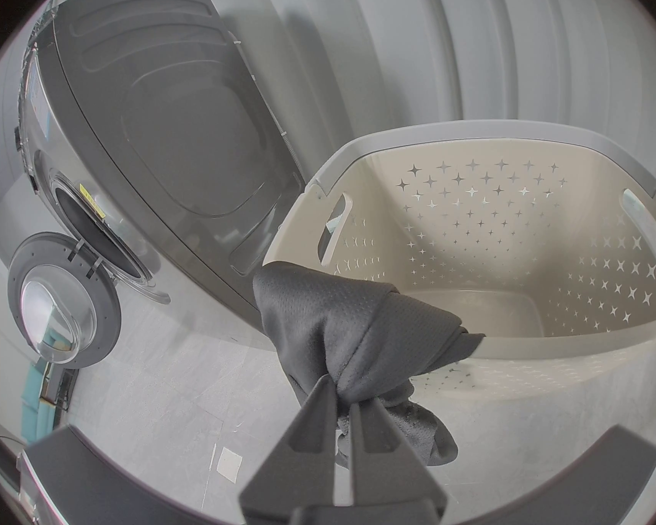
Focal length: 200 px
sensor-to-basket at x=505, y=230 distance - 248 mm
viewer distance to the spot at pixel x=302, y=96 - 494 mm
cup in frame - no
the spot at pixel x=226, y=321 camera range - 361 mm
